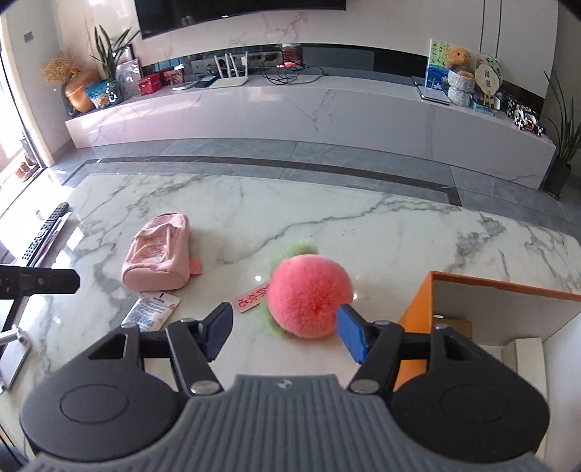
Query: What distance is the tube at (151, 312) from the camera at? No need to be exact. Answer in a sentence.
Result: The tube at (151, 312) sits about 286 millimeters away.
Query: Need to know if the orange-rimmed box at (418, 305) is further from the camera than the surface at (158, 246). True or false?
Result: false
Query: Report the point-to-point distance between the tube at (151, 312) and the orange-rimmed box at (418, 305). No need to be exact. Tell me briefly.
Result: 279 millimeters or so.
